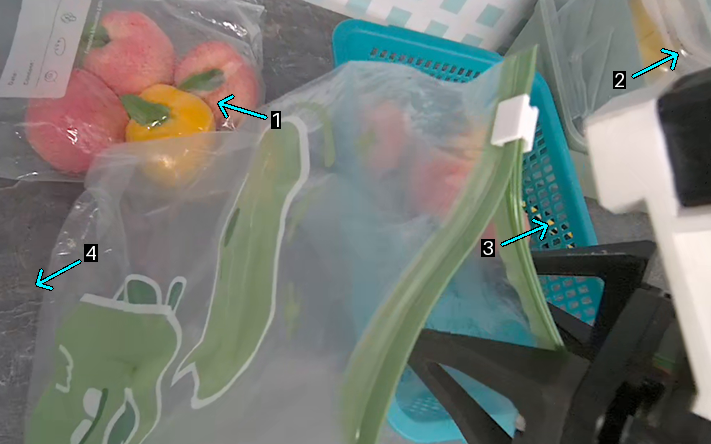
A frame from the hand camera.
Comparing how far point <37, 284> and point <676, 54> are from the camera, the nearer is point <37, 284>.
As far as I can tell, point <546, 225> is 521 millimeters from the camera.
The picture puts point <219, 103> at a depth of 420 millimeters.
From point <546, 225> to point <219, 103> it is 354 millimeters.
